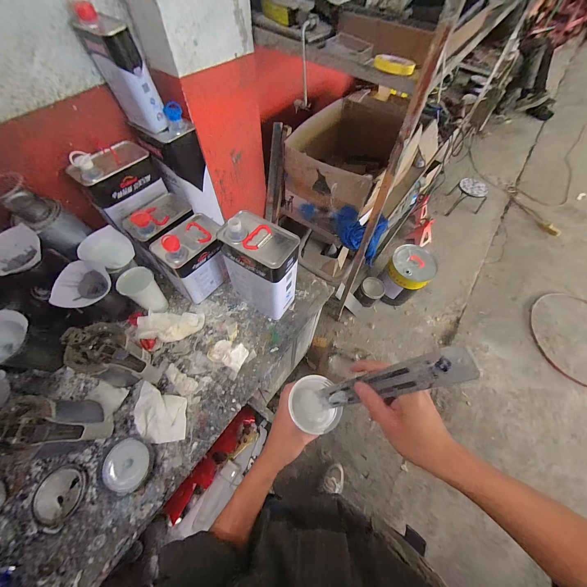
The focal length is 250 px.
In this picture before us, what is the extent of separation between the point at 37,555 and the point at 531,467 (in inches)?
72.68

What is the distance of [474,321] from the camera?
5.301ft

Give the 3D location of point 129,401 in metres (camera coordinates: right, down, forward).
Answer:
(-0.389, 0.256, 0.584)

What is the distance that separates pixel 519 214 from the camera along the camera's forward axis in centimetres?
204.0

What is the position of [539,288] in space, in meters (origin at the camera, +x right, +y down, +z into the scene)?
(1.758, -0.034, 1.758)

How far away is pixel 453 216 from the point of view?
80.55 inches

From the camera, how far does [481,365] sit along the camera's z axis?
144.1 cm

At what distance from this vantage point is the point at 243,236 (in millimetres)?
536

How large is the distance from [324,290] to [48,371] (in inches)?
30.56

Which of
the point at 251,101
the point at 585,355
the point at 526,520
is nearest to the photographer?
the point at 526,520

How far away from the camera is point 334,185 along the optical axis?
85.9 cm

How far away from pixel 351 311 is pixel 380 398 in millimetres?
1340

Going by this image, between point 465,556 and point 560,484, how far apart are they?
0.638 m

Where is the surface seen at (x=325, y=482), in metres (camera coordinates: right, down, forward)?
(0.150, 0.882, 1.148)

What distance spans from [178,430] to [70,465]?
0.712 feet

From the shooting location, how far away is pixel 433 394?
4.466 ft

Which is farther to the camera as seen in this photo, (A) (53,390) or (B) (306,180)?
(B) (306,180)

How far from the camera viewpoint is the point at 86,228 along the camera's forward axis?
25.44 inches

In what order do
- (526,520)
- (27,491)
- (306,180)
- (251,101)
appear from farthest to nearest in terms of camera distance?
1. (306,180)
2. (251,101)
3. (27,491)
4. (526,520)

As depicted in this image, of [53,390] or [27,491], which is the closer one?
[27,491]

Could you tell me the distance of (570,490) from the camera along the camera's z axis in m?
1.215

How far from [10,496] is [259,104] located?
1169 mm
